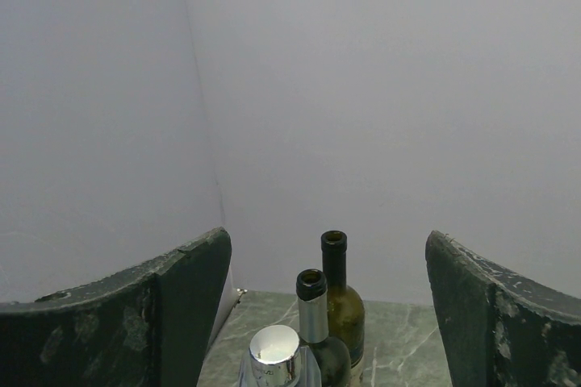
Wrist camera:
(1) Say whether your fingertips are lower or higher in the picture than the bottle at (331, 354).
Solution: higher
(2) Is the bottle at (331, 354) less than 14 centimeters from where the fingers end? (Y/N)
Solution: N
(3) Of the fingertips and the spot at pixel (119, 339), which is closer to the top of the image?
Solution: the fingertips
